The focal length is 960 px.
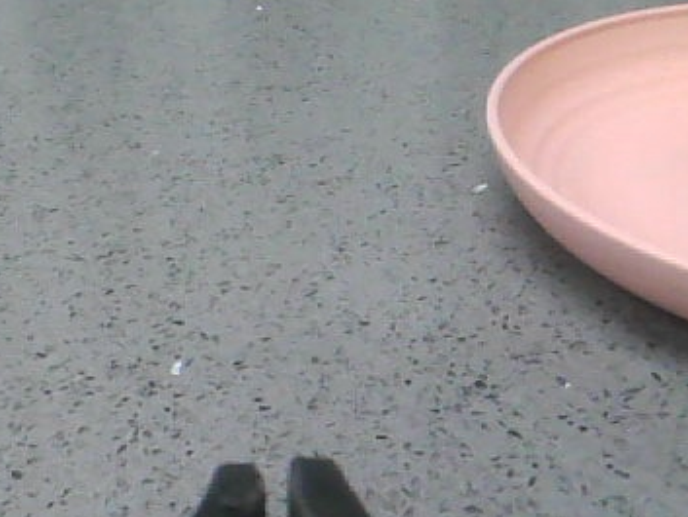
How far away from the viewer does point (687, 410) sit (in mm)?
208

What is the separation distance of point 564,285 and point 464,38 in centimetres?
19.3

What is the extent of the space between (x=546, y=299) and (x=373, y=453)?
2.83 inches

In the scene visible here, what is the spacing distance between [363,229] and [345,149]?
0.054m

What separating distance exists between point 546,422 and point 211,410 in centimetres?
7.1

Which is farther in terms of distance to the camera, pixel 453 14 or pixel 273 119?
pixel 453 14

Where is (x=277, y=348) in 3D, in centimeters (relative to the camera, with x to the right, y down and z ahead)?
(-1.6, 2.1, 22.5)

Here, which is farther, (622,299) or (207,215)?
(207,215)

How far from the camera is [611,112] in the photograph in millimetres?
317

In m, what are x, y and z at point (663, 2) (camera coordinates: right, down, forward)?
(0.142, -0.113, 0.450)

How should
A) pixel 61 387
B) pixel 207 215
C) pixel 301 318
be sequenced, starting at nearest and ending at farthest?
pixel 61 387 < pixel 301 318 < pixel 207 215

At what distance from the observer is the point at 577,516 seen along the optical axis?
7.14 inches

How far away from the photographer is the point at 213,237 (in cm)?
27.0

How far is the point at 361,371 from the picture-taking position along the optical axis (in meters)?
0.218

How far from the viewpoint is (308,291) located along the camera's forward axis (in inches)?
9.66

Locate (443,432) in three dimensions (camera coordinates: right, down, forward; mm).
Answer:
(21, 36, 201)

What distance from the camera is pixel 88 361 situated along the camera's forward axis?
8.65 inches

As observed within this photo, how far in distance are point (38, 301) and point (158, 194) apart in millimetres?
64

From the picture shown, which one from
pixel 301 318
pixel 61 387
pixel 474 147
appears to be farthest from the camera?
pixel 474 147

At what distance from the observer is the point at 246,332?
0.230m

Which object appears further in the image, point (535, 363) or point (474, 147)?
point (474, 147)

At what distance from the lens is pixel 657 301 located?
8.74 inches

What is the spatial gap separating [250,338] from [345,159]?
0.337ft
